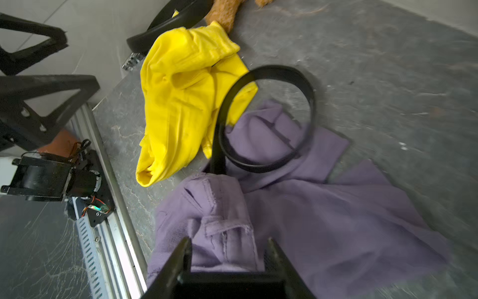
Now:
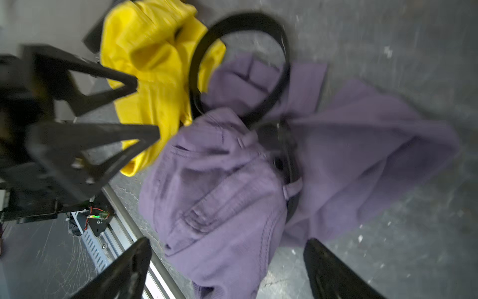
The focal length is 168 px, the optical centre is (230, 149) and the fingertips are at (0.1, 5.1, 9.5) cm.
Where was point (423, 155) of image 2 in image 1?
[417, 254]
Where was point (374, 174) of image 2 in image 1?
[371, 258]
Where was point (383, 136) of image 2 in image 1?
[387, 227]
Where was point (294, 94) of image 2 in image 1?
[313, 155]
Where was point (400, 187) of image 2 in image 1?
[390, 274]
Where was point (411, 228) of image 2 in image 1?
out of view
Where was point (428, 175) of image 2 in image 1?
[417, 273]
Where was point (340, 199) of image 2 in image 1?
[335, 272]
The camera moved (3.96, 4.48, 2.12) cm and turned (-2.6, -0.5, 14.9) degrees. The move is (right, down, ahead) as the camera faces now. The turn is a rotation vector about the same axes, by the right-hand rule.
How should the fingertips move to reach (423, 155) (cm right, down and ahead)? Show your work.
Same point in image 1: (417, 254)
Lens distortion: small, but non-square pixels can throw off triangulation
Estimated depth ~ 19.0 cm
Right of the camera ~ 22.0 cm
Down from the camera ~ 0.6 cm
Offset = (right, down, depth) - fingertips = (22.0, 0.6, 19.0) - (0.1, 5.1, 9.5) = (21.9, -4.5, 9.5) cm
Between the fingers? no
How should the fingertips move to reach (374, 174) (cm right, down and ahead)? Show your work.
Same point in image 1: (371, 258)
Lens distortion: small, but non-square pixels can throw off triangulation
Estimated depth ~ 19.3 cm
Right of the camera ~ 16.7 cm
Down from the camera ~ 2.6 cm
Offset = (right, down, depth) - fingertips = (16.7, 2.6, 19.3) - (0.1, 5.1, 9.5) = (16.6, -2.5, 9.8) cm
Between the fingers? no
